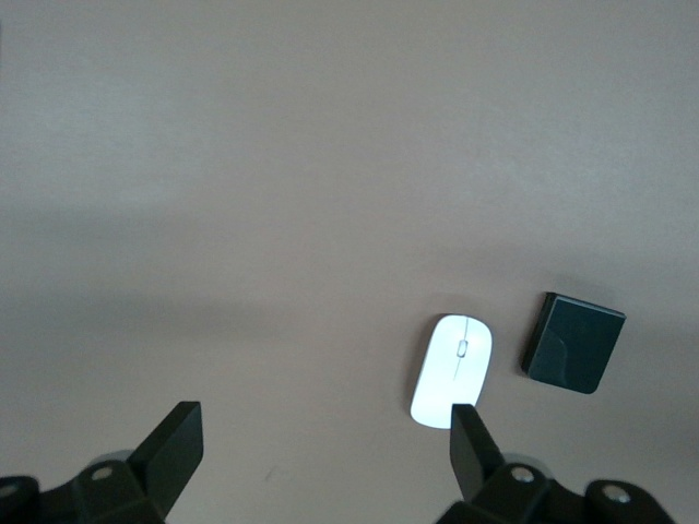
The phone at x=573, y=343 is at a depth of 39.0 cm.
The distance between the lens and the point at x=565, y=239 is 38.8 cm.
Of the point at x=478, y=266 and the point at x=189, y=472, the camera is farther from the point at x=478, y=266.
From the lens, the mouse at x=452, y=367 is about 37.8 cm away.
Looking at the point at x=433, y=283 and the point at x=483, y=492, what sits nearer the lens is the point at x=483, y=492.
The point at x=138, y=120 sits 35.7 cm from the camera.
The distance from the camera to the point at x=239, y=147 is 36.4 cm.
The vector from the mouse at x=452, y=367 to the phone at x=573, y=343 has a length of 11.8 cm.
